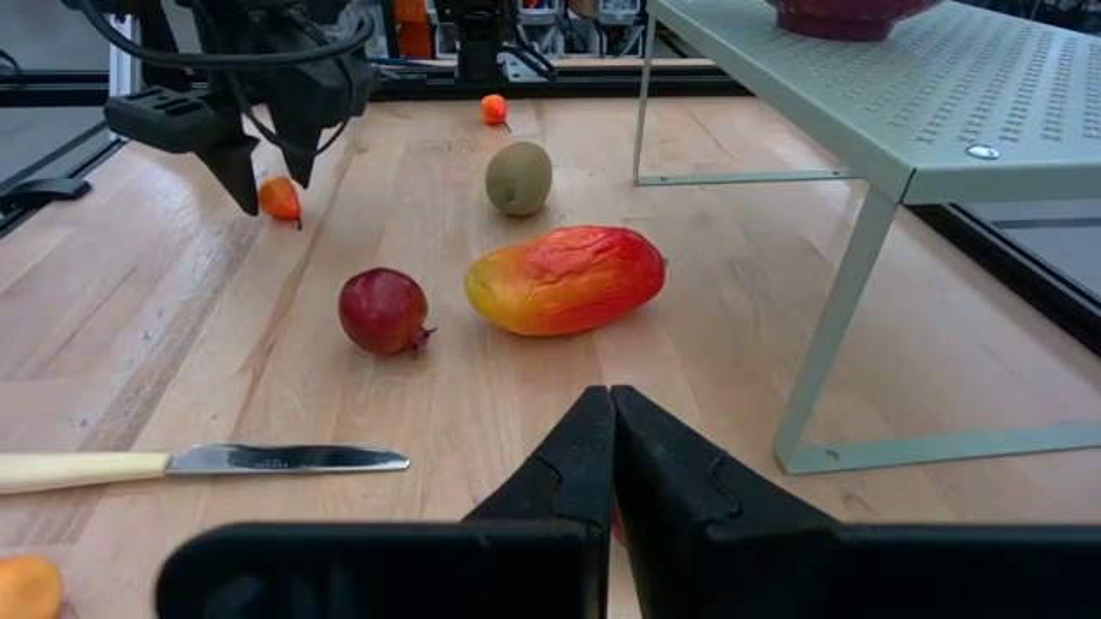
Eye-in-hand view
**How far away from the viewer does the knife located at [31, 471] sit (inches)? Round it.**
10 inches

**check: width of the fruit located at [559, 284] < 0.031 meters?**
no

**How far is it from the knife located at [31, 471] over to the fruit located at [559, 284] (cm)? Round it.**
26 centimeters

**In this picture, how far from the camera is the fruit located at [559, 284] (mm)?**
314 millimeters

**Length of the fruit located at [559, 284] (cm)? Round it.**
12 centimeters

